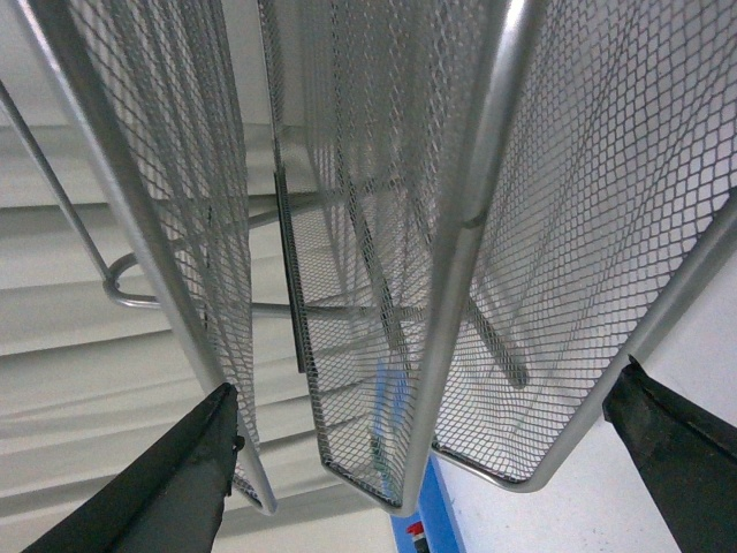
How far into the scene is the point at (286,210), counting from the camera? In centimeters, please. 37.3 cm
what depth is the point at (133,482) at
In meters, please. 0.070 m
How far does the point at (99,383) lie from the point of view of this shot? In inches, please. 21.4 in
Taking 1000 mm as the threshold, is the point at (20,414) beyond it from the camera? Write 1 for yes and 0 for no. 0
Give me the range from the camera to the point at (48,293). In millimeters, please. 444 mm
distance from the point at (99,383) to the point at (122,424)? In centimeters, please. 10.1 cm
